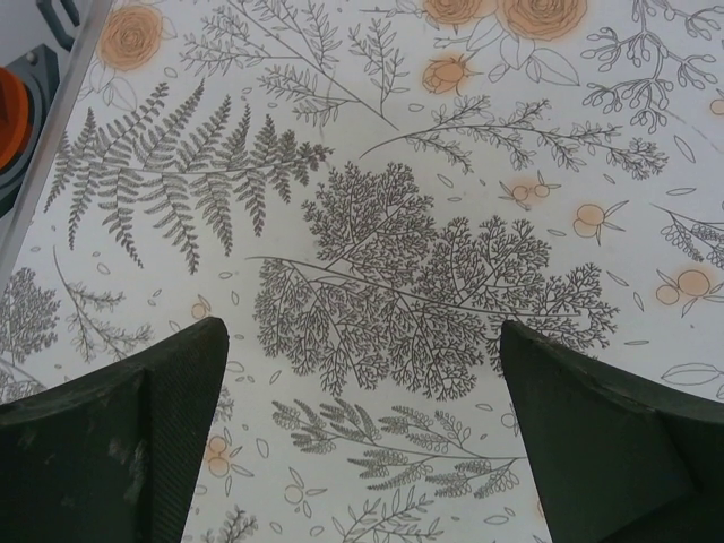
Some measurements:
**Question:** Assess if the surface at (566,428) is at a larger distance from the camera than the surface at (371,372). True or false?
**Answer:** False.

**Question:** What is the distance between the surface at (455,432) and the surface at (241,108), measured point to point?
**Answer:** 18.7 centimeters.

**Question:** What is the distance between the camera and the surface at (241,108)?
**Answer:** 22.7 centimeters.

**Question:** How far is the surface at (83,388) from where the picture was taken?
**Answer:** 8.7 centimeters.

